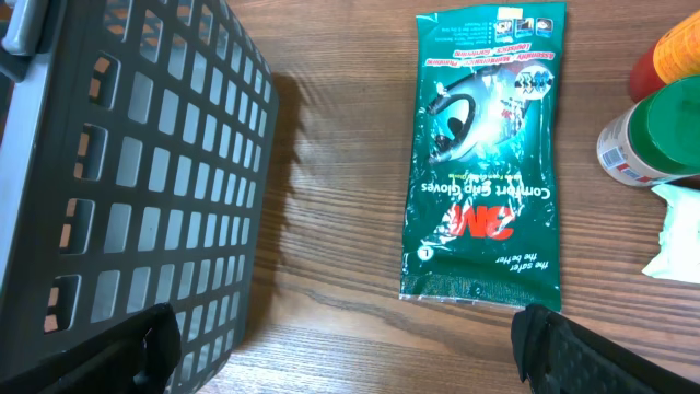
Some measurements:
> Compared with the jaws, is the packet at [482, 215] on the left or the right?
The packet at [482, 215]? right.
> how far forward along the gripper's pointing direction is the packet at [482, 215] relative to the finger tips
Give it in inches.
Around 8.6 inches forward.
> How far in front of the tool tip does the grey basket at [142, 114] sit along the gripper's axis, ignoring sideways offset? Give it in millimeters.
Roughly 126 millimeters.
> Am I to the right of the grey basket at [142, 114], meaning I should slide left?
yes
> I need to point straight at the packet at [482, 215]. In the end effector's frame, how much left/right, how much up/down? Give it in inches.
It's 4.9 inches right and 3.5 inches down.
